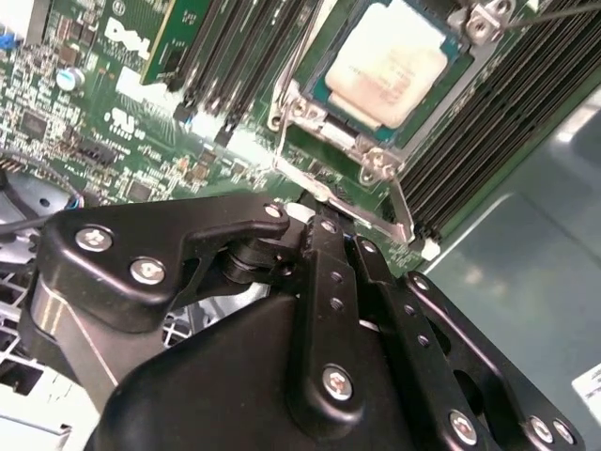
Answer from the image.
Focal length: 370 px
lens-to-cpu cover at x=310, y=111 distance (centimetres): 17
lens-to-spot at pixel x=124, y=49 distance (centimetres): 17
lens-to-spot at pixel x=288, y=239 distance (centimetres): 12
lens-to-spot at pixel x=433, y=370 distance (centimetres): 8
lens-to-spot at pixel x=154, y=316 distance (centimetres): 7
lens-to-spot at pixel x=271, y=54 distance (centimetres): 16
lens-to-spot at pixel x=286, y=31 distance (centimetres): 16
